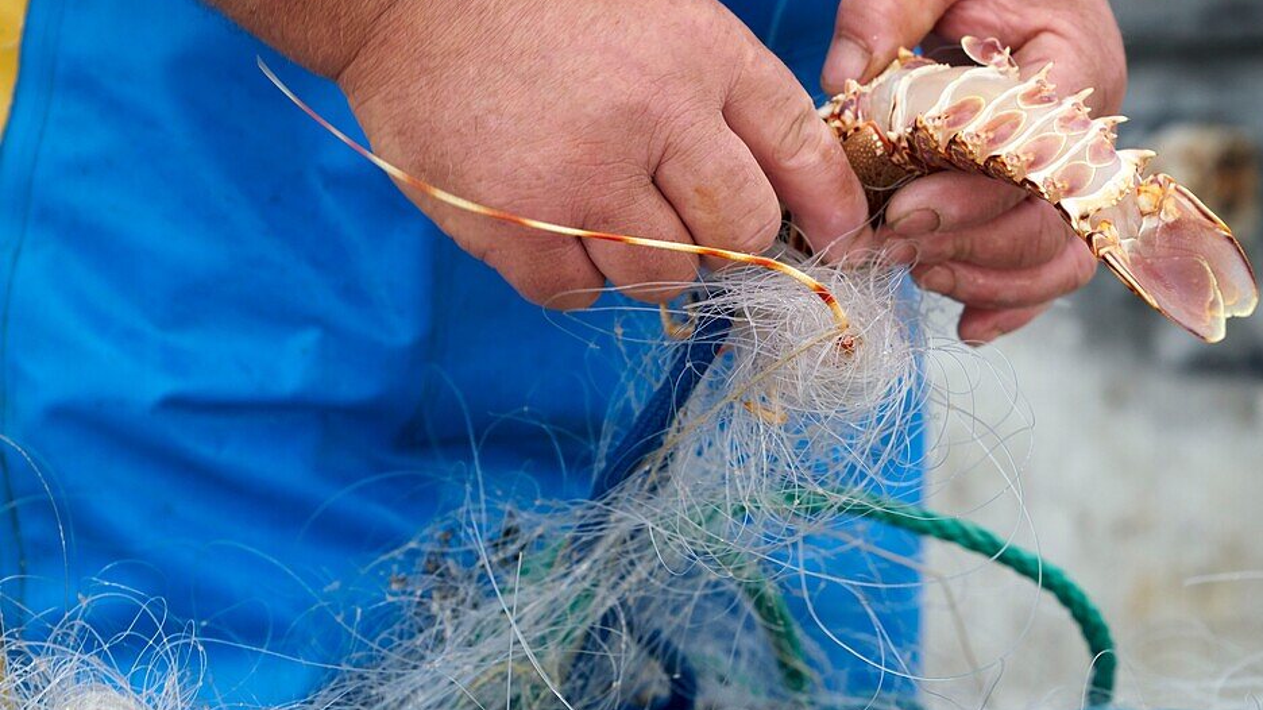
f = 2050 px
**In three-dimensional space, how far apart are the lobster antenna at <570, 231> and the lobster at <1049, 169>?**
Around 12.1 centimetres, point to point.

